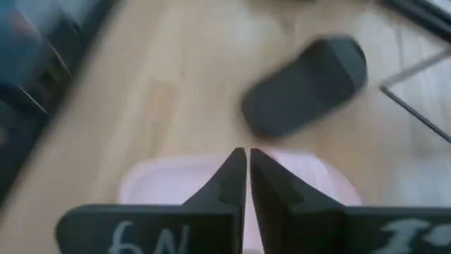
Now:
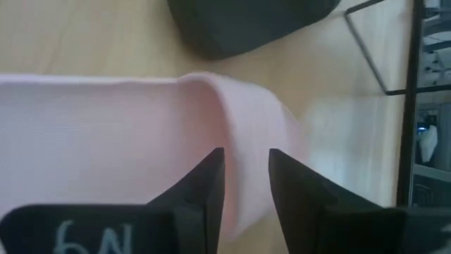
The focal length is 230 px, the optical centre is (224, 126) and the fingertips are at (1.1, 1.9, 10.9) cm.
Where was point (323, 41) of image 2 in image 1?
[370, 112]
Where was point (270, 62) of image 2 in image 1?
[320, 134]
